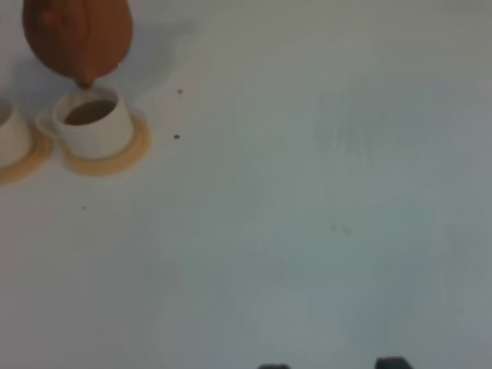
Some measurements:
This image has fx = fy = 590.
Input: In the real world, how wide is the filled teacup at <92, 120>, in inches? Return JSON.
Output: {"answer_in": 2.2}
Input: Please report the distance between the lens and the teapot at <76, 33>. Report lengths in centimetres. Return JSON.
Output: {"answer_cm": 41.2}
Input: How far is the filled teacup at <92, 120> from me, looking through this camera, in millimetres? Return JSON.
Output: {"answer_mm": 467}
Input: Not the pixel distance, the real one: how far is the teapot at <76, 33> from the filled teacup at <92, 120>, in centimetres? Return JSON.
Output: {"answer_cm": 7.4}
